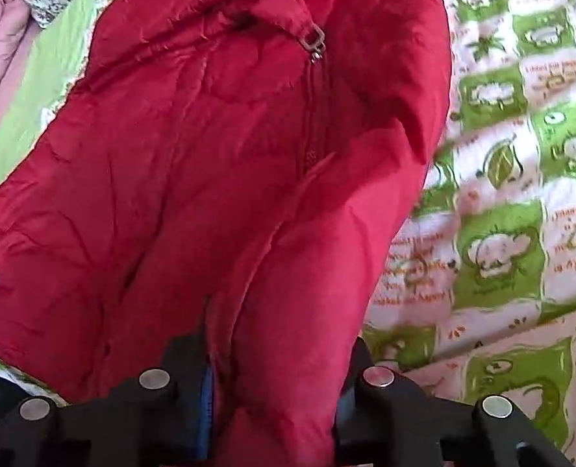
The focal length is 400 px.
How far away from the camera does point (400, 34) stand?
0.565 feet

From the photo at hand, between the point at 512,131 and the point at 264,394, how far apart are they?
0.523 feet

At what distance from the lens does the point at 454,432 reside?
0.07 m

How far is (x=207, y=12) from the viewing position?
329 millimetres

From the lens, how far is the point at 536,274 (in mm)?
131

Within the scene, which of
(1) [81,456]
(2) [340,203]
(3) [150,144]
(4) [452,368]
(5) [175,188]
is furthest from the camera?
(3) [150,144]

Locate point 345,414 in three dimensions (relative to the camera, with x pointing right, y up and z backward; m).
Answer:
(0.012, -0.038, -0.078)

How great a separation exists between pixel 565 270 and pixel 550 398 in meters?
0.05

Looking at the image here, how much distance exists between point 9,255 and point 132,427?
0.35 metres

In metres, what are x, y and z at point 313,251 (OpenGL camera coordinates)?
(0.006, -0.004, -0.096)

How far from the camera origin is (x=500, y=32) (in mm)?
194

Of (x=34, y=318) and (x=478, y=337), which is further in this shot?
(x=34, y=318)

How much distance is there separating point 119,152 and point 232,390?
0.32 meters

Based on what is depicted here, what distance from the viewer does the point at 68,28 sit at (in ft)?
2.31

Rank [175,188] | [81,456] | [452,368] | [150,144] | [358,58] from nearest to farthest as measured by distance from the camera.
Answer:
[81,456]
[452,368]
[358,58]
[175,188]
[150,144]

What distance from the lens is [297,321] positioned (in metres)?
0.09

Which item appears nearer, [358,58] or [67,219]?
[358,58]

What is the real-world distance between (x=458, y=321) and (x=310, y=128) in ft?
0.41

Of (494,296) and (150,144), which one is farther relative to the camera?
(150,144)

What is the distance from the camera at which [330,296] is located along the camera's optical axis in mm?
93

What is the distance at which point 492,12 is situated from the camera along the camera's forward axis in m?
0.20

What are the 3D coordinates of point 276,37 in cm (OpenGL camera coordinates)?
(-0.7, 15.0, -28.1)
